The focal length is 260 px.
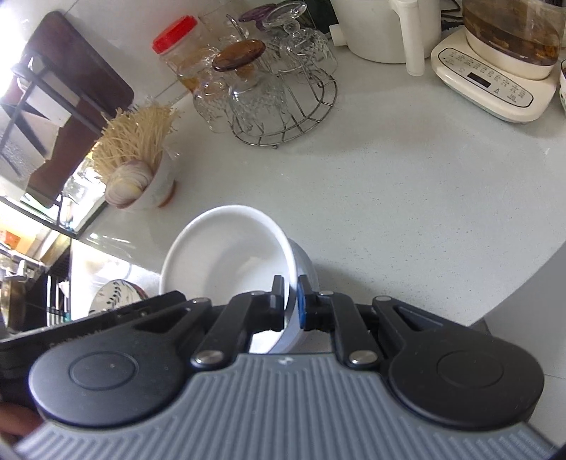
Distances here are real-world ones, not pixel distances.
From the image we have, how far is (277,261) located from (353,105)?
9.74 inches

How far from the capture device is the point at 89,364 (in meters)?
0.04

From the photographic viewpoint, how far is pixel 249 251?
18.9 centimetres

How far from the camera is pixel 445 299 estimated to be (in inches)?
7.68

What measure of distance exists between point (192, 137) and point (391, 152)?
335 millimetres

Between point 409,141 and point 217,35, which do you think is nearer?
point 409,141

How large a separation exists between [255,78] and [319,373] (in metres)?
0.29

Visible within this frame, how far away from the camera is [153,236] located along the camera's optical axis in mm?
371

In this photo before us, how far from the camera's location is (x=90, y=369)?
4.0 cm

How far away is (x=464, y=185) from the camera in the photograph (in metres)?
0.23

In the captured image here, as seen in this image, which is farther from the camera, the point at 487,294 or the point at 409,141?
the point at 409,141

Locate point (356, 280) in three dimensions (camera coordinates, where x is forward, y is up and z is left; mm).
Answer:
(236, -59, -65)

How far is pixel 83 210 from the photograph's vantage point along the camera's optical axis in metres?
0.50

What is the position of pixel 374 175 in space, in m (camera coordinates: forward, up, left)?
(0.271, 0.045, -0.095)

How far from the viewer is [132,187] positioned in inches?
12.18

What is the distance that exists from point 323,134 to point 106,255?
44.1cm

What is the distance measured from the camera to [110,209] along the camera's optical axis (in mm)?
466

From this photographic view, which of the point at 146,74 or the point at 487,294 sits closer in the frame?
the point at 487,294

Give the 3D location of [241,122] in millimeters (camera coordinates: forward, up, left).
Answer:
(387, 148, 71)

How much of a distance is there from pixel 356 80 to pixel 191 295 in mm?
349

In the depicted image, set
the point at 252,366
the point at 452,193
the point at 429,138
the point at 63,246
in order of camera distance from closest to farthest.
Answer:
the point at 252,366 → the point at 452,193 → the point at 429,138 → the point at 63,246

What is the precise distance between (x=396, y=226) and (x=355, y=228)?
0.04 meters

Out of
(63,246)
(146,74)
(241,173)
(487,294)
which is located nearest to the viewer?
(487,294)
